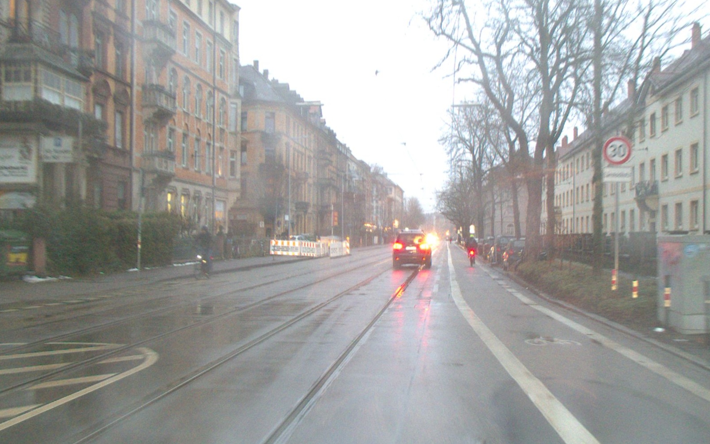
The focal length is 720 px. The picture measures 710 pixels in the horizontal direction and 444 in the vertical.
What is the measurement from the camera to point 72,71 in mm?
31997

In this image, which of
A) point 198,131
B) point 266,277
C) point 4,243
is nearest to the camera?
point 4,243

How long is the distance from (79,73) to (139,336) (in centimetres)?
2753

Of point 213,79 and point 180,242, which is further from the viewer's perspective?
point 213,79

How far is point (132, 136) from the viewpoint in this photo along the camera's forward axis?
140ft

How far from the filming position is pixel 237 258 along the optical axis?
140 feet

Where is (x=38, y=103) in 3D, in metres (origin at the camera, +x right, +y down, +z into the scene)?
(-12.66, -4.50, 29.06)

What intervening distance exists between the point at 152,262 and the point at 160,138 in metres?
17.4

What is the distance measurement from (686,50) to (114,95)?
32888 mm

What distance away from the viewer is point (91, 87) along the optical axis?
123ft

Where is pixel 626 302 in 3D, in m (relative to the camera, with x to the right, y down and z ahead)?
(5.42, 1.53, 14.25)

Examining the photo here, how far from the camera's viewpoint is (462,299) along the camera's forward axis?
1762 centimetres

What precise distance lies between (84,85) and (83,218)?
10809 millimetres

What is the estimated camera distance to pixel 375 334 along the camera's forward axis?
36.5 ft

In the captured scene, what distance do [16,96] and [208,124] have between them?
26154mm

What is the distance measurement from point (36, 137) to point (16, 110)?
8014 millimetres

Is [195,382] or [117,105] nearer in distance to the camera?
[195,382]

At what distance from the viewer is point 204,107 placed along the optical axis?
180 ft

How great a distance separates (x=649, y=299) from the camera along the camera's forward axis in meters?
13.8

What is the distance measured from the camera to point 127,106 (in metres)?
41.4

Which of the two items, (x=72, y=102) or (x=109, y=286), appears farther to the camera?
(x=72, y=102)

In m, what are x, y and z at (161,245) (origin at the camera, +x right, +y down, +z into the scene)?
(-8.38, 0.98, 31.32)

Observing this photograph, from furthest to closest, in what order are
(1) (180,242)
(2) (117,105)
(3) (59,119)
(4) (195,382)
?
(2) (117,105)
(1) (180,242)
(3) (59,119)
(4) (195,382)
